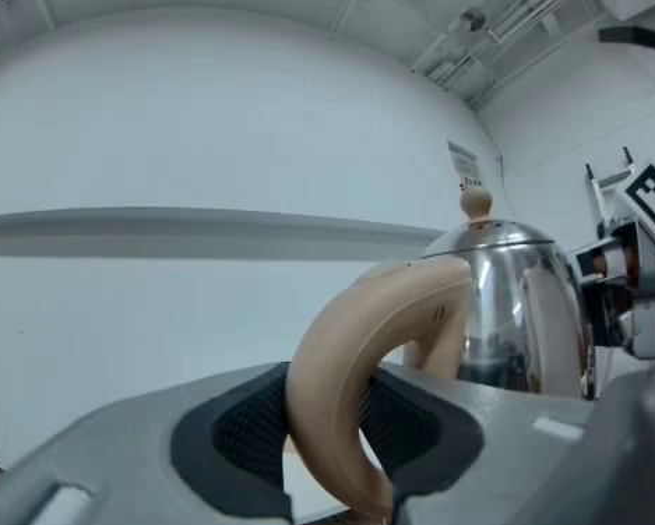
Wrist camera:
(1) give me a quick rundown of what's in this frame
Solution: A gripper with dark pads is holding the beige handle of a shiny metal kettle in a white-walled room, with other robot hardware visible at the right.
(2) Tell me how far into the scene the beige handle @ (347, 369) sits, measured from the camera. Give it in centimeters.
Solution: 8.5 centimetres.
(3) From the viewpoint of this shot, is the spot at (189, 186) under 39 centimetres away? Write 1 for yes and 0 for no.
Solution: 0
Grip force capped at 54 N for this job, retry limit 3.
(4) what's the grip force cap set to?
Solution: 54 N
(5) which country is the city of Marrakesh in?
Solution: Marrakesh is in Morocco.
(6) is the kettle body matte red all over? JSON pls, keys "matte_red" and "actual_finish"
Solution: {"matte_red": false, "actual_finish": "shiny silver metal"}
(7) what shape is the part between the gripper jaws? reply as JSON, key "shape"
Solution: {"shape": "curved, like a hook or C"}
